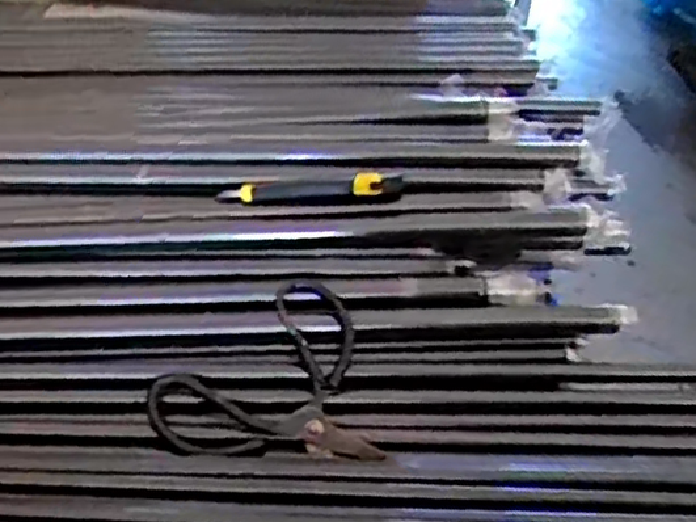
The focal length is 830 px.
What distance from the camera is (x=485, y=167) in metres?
0.766

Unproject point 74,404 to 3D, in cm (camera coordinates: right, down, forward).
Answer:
(-19.9, 10.4, 60.5)

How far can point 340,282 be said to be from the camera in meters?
0.681

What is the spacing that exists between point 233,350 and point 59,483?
0.159 meters

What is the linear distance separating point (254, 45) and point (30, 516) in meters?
0.668

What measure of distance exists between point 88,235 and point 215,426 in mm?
201

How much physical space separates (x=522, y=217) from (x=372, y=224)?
13.2 cm

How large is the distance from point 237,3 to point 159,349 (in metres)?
0.768

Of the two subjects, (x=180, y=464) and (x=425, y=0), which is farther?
(x=425, y=0)

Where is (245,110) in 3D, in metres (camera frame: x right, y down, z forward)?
(-0.099, -0.146, 0.811)

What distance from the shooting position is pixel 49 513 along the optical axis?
0.515 metres

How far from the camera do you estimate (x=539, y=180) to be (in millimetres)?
774

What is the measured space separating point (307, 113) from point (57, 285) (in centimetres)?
28.7

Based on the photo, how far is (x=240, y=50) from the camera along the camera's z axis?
1.013 meters

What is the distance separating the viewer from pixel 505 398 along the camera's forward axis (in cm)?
64.5

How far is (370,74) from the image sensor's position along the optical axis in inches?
37.25

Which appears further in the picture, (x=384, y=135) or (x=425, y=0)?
(x=425, y=0)

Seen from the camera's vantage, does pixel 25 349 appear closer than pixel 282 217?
Yes

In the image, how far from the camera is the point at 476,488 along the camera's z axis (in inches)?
21.48

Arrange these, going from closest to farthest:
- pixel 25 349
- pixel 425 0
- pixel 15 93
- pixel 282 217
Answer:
pixel 25 349
pixel 282 217
pixel 15 93
pixel 425 0

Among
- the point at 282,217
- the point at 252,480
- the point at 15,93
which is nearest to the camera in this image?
the point at 252,480

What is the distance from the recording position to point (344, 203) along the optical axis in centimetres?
71.0

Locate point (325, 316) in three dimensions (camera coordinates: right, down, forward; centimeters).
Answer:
(-1.7, 4.4, 65.2)
